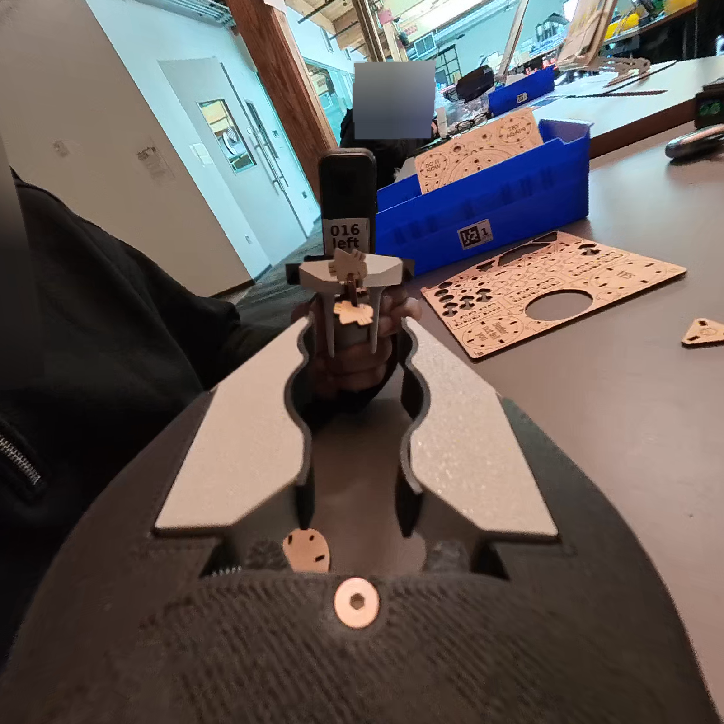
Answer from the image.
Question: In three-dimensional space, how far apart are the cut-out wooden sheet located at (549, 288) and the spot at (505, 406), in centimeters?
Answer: Around 30.9 cm.

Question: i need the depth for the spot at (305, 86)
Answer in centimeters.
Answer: Around 162.1 cm.

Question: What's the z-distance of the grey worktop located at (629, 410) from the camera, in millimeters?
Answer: Around 217 mm.

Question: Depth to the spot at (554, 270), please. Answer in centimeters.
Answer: Around 37.5 cm.

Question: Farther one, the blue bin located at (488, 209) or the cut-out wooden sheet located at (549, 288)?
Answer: The blue bin.

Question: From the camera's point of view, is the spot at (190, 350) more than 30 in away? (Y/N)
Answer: N.

